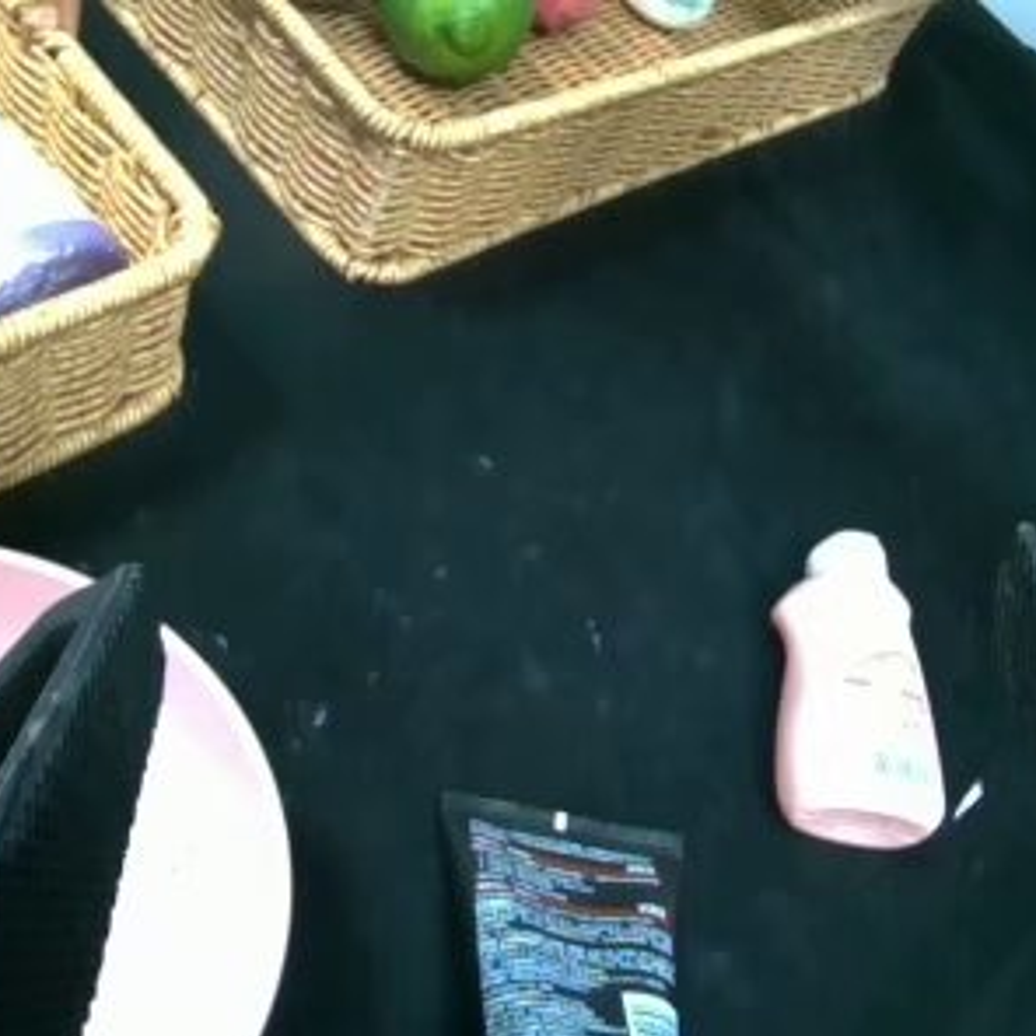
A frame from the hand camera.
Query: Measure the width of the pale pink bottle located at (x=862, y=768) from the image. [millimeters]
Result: About 48 millimeters, judging by the image.
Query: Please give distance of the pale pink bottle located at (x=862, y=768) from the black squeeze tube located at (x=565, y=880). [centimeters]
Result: Around 10.5 centimeters.
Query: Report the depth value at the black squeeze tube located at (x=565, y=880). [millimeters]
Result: It's about 316 millimeters away.
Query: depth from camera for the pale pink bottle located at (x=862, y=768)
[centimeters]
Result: It's roughly 35.2 centimeters from the lens.
